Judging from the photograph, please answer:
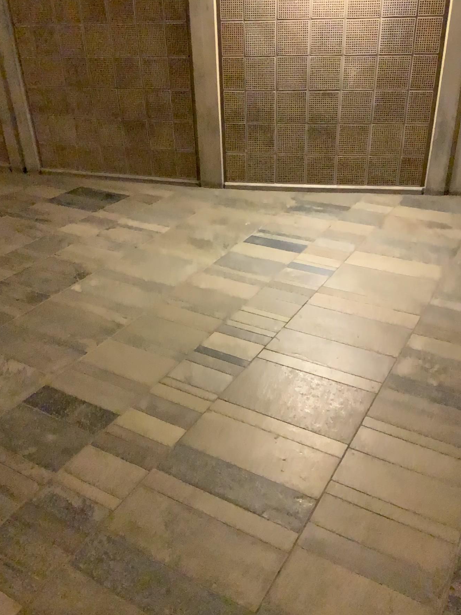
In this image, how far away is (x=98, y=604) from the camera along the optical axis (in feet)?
5.41

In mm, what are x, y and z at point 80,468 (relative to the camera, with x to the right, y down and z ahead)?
(-565, 604, 2109)

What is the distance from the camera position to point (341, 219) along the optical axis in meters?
4.20

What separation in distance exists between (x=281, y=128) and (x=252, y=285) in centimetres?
186

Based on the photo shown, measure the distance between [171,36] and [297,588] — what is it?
163 inches

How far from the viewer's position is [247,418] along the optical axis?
2.34 metres

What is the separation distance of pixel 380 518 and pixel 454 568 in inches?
10.1

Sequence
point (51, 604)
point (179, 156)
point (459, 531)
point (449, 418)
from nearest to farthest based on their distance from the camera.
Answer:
point (51, 604), point (459, 531), point (449, 418), point (179, 156)

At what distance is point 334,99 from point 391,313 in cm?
219

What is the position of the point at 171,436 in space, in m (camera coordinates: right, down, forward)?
(-0.24, 0.52, 2.26)

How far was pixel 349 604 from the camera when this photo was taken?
162 cm

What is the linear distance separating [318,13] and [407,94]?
0.91m

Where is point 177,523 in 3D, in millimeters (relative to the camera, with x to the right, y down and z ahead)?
(-179, 723, 1881)

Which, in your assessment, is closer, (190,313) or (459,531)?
(459,531)

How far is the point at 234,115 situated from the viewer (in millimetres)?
4609

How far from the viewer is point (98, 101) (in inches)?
193

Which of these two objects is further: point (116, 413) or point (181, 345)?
point (181, 345)

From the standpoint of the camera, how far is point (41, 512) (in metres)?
1.94

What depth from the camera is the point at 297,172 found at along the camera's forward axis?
4761mm

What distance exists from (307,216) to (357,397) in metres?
2.15

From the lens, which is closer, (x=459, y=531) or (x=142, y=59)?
(x=459, y=531)

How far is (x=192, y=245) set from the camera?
12.7ft

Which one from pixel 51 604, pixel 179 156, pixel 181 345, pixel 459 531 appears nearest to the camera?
pixel 51 604
